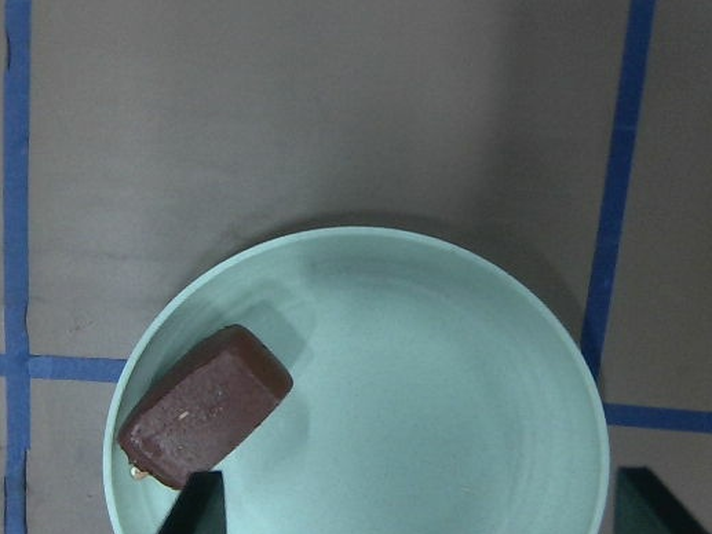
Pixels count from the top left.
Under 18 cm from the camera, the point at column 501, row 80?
no
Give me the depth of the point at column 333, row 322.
26.5 cm
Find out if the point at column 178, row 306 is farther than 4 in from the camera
yes
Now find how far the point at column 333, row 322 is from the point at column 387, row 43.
11.4 cm
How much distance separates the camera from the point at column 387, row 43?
24.8 cm
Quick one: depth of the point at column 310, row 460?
27.6 cm
